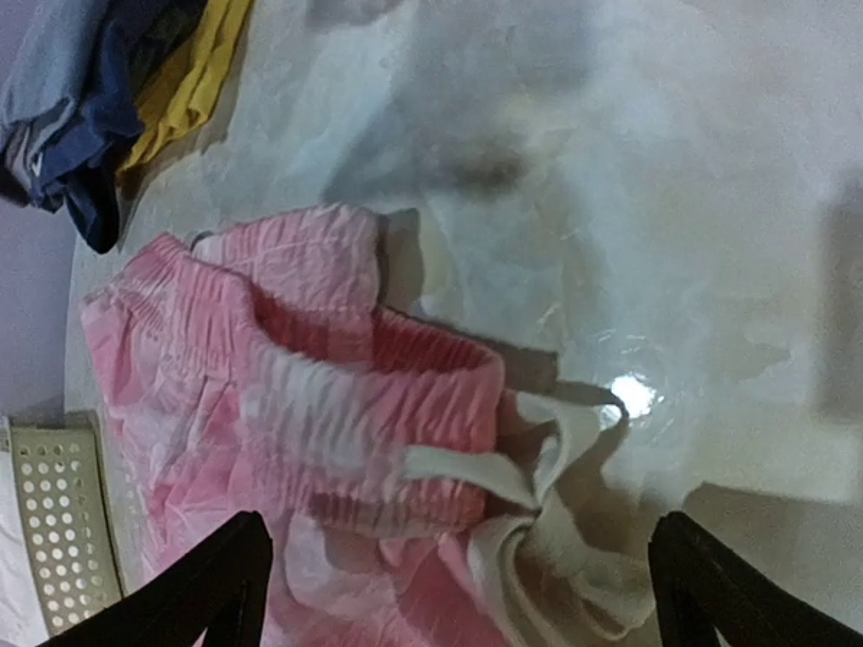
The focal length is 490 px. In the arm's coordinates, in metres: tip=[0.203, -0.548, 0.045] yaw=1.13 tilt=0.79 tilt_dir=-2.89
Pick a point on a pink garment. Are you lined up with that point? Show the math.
Pink garment: at (264, 390)
Spot straight below the gripper: (488, 531)
Offset right in the picture ≈ -0.047 m
Offset up in the picture ≈ 0.031 m
Picture right, in the arm's axes = (cos(yaw), sin(yaw)) = (cos(1.13), sin(1.13)) = (0.427, 0.904)
Picture up, in the arm's axes = (-sin(yaw), cos(yaw)) = (-0.904, 0.427)
Move = offset right × picture right + offset up × picture up = -0.047 × (0.427, 0.904) + 0.031 × (-0.904, 0.427) = (-0.048, -0.029) m
New position = tip + move = (0.203, -0.548) + (-0.048, -0.029) = (0.155, -0.577) m
Distance to move = √((-0.048)² + (-0.029)²) = 0.056 m
Lined up (within 0.02 m)? 0.056 ≥ 0.02, so no
